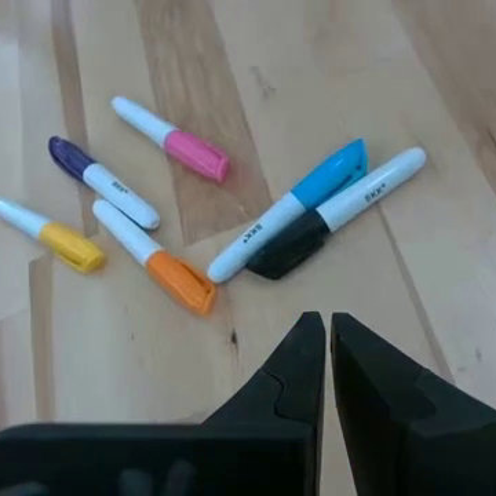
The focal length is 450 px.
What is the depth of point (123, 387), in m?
0.20
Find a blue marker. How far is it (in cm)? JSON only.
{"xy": [341, 171], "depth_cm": 19.0}
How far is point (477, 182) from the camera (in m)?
0.18
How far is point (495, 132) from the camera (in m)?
0.19
